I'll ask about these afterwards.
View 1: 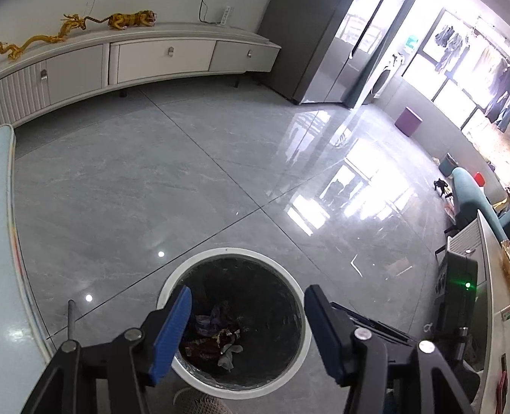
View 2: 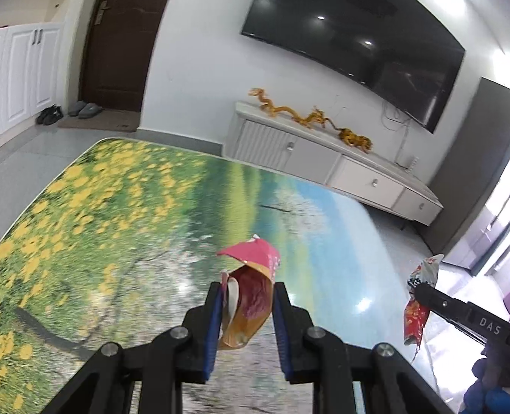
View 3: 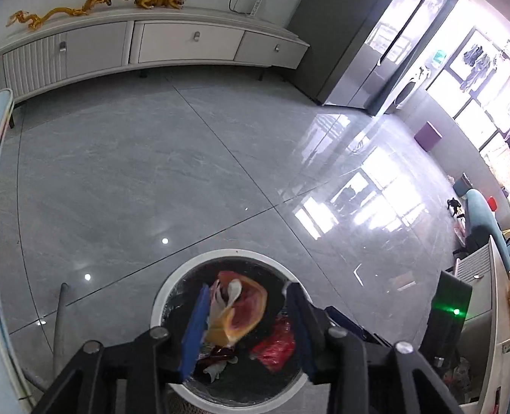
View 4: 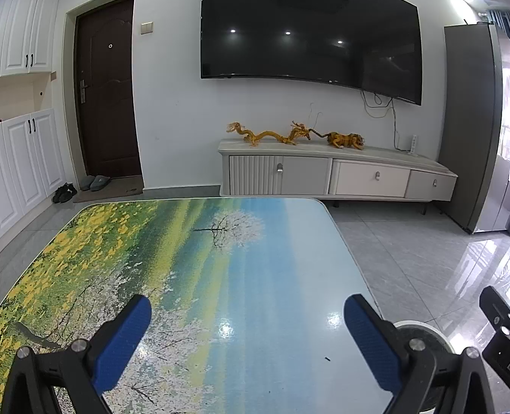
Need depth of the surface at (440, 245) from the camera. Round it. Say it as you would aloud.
one hundred fifteen centimetres

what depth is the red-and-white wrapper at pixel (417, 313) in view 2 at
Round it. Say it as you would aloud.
seventeen centimetres

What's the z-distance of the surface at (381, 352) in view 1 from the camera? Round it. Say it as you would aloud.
six centimetres

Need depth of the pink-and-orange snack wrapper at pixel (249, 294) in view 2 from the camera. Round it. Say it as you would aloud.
twelve centimetres

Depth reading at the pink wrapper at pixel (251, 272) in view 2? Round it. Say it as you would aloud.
twelve centimetres

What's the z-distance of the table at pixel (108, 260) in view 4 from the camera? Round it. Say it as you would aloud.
thirty-one centimetres

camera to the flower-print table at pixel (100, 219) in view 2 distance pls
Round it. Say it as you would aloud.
twenty-four centimetres

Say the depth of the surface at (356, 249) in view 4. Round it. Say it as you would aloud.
one hundred eleven centimetres

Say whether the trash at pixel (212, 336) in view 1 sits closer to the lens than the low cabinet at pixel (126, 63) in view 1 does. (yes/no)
yes

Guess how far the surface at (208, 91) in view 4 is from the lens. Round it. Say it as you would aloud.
one hundred thirty-two centimetres

